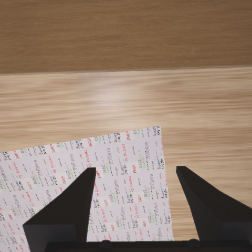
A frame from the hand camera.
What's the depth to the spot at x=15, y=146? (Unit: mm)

230 mm.

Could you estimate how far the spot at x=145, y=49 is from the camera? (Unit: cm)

99.6 cm.

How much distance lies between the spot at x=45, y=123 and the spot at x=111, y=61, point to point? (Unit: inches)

34.4 in.

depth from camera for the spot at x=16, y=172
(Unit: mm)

244 mm.

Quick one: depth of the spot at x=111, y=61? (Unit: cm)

101.3 cm.

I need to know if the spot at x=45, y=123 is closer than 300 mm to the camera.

Yes.

